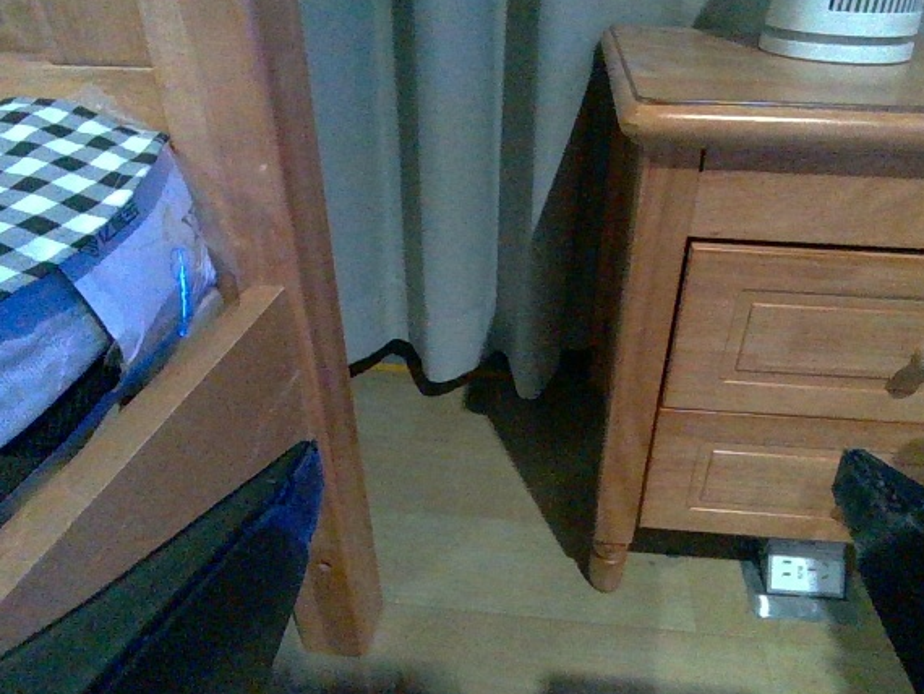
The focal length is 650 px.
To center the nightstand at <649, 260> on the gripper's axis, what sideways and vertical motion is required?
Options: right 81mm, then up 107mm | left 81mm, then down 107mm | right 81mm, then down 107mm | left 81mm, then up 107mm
right 81mm, then down 107mm
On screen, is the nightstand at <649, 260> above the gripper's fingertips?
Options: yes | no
yes
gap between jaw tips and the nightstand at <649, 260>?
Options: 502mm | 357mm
357mm
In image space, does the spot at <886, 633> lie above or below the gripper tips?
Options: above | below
below
